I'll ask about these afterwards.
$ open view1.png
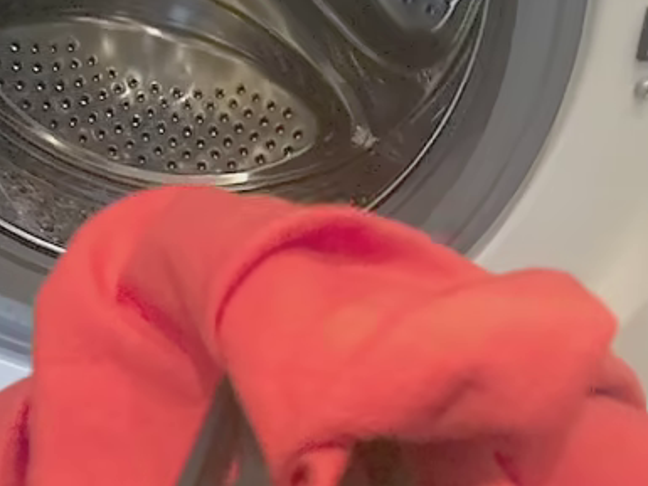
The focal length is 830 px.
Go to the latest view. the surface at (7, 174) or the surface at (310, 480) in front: the surface at (310, 480)
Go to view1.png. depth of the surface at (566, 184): 0.36 metres
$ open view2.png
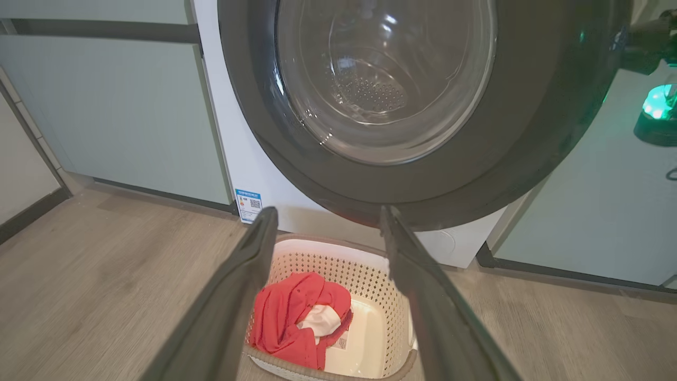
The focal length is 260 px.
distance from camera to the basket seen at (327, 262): 0.54 metres
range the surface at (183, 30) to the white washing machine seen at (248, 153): 0.24 metres
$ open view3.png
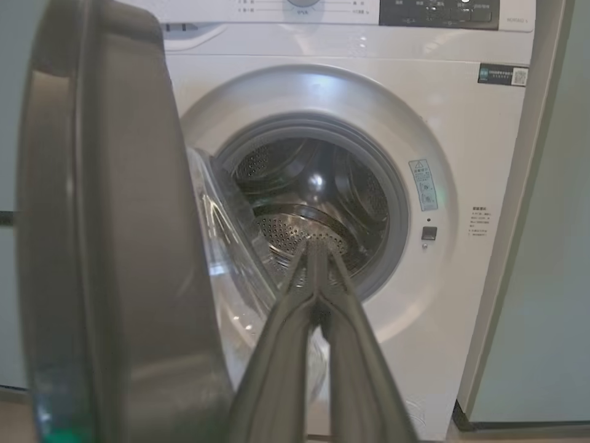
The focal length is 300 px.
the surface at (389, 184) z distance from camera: 0.43 metres
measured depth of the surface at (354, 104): 0.40 metres
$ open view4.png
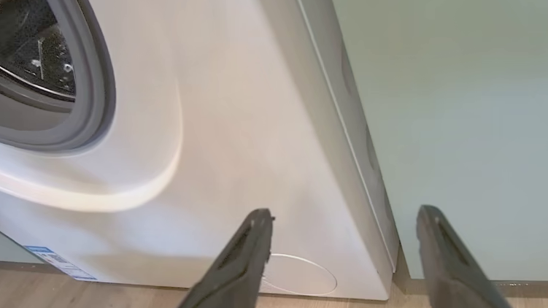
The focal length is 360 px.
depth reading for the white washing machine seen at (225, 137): 0.29 metres
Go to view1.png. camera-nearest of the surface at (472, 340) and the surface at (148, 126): the surface at (472, 340)
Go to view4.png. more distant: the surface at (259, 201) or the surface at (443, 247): the surface at (259, 201)
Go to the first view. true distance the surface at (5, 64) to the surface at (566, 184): 0.23 metres
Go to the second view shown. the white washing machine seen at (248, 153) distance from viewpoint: 0.56 metres
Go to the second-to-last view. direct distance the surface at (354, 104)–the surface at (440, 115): 0.11 metres
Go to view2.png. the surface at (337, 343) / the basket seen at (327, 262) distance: 0.15 metres
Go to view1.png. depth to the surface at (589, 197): 0.36 metres
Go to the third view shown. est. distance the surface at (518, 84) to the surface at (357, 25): 0.22 metres
